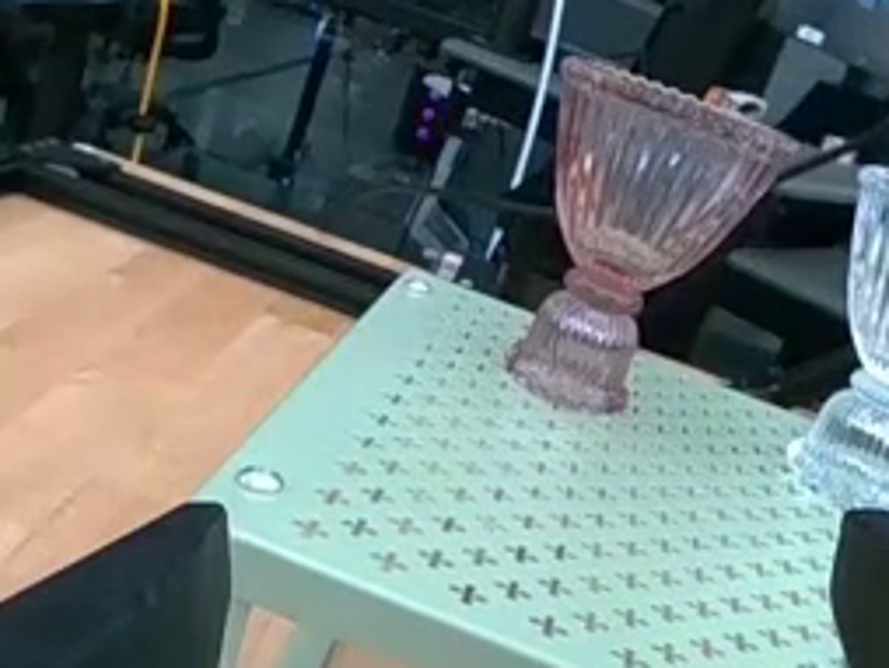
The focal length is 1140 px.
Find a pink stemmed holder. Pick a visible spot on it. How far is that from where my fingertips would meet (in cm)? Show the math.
Where the fingertips would meet: pixel (528, 556), depth ≈ 11.0 cm
Pink stemmed holder: pixel (666, 166), depth ≈ 29.4 cm
Ahead = object depth − fingertip depth = 29.4 − 11.0 = 18.4 cm
Right of the fingertips ≈ 5.3 cm
Down from the fingertips ≈ -6.9 cm
Straight-line distance = √(ahead² + right² + down²) = √(18.4² + 5.3² + (-6.9)²) = 20.4 cm
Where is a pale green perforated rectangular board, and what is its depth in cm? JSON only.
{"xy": [579, 557], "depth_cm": 24.0}
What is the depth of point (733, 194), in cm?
29.9
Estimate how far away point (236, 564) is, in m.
0.204
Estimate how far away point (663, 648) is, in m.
0.217
